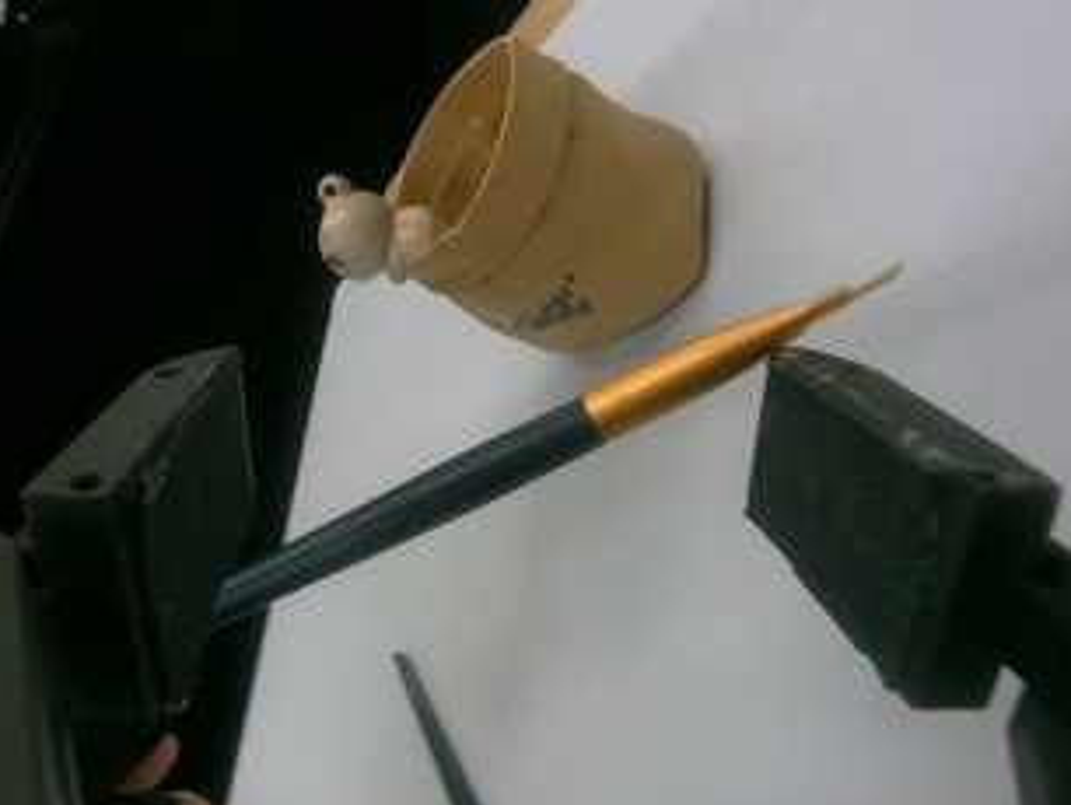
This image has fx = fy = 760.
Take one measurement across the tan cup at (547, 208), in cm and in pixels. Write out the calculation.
True size ≈ 10.4 cm
Edge pixels: (419, 136), (691, 288)
Size in pixels = √((691 − 419)² + (288 − 136)²) = 312 px
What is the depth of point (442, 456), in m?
0.35
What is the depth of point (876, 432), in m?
0.08
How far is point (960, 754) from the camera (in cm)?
13.2
